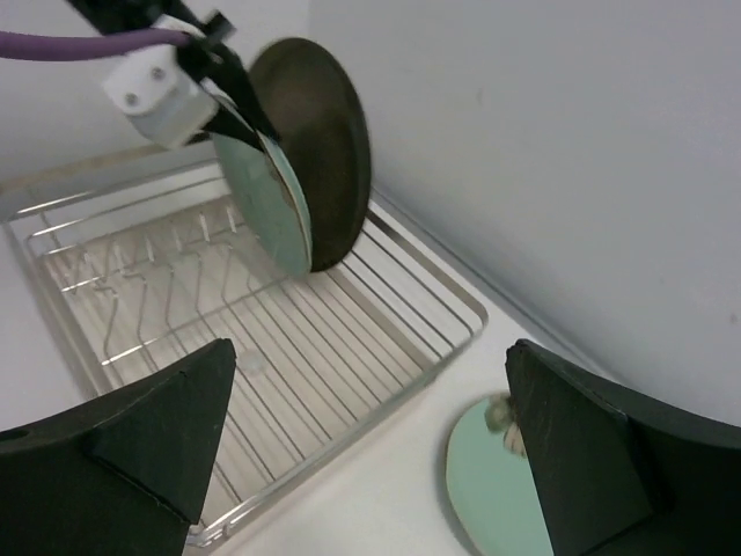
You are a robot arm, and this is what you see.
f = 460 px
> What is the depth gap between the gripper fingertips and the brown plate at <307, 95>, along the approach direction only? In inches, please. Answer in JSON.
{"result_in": 13.9}
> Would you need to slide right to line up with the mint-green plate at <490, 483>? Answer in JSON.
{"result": true}
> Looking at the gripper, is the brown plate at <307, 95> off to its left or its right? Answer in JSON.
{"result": "left"}
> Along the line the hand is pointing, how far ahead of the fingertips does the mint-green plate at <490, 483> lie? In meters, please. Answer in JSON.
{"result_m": 0.061}
